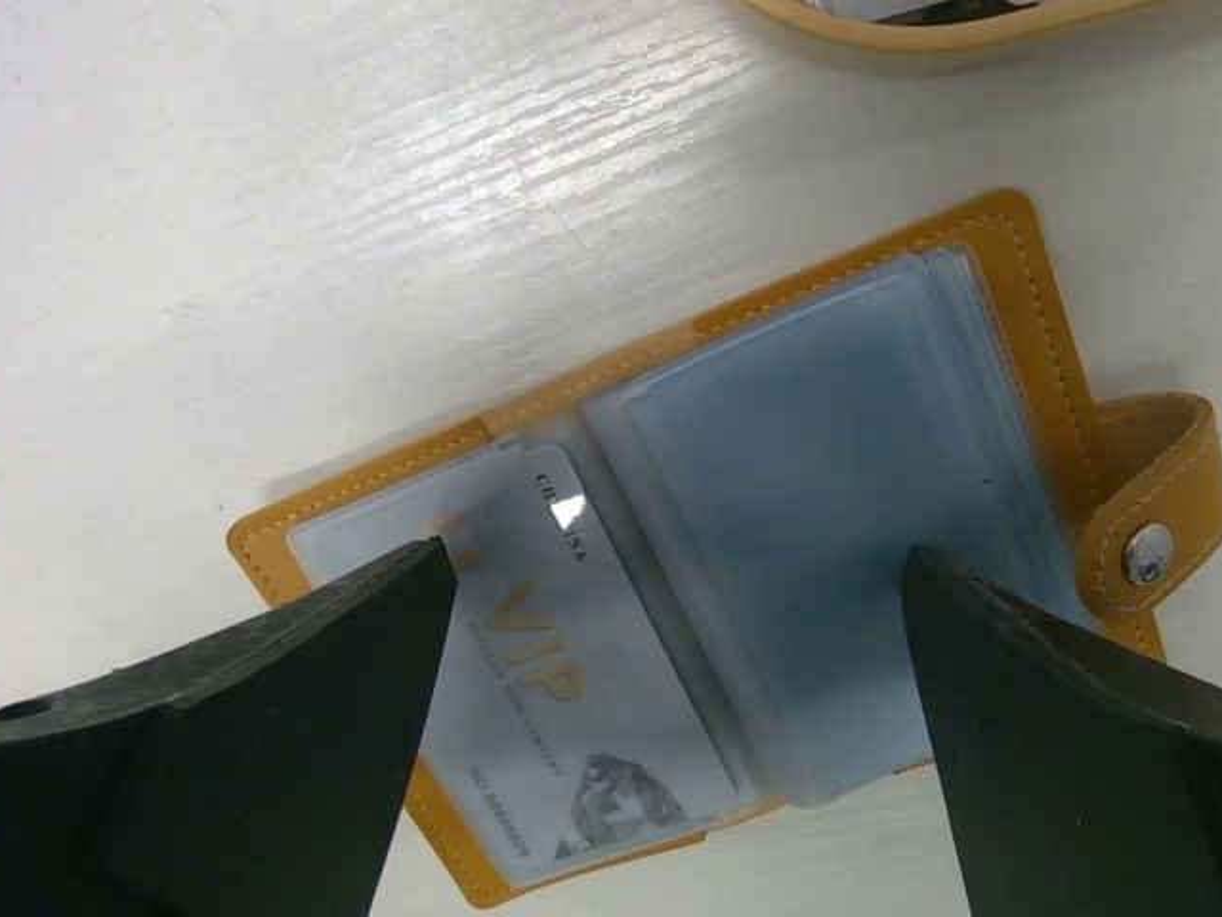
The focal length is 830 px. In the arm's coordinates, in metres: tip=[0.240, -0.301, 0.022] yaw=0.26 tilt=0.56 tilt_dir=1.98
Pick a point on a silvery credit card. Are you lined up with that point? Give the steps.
Silvery credit card: pixel (571, 759)
Spot straight below the gripper: (681, 550)
Offset right in the picture ≈ -0.025 m
Offset up in the picture ≈ -0.049 m
Picture right, in the arm's axes = (cos(yaw), sin(yaw)) = (cos(0.26), sin(0.26)) = (0.966, 0.257)
Picture up, in the arm's axes = (-sin(yaw), cos(yaw)) = (-0.257, 0.966)
Move = offset right × picture right + offset up × picture up = -0.025 × (0.966, 0.257) + (-0.049) × (-0.257, 0.966) = (-0.012, -0.054) m
New position = tip + move = (0.240, -0.301) + (-0.012, -0.054) = (0.228, -0.355) m
Distance to move = √((-0.012)² + (-0.054)²) = 0.055 m
Lined up (within 0.02 m)? 0.055 ≥ 0.02, so no
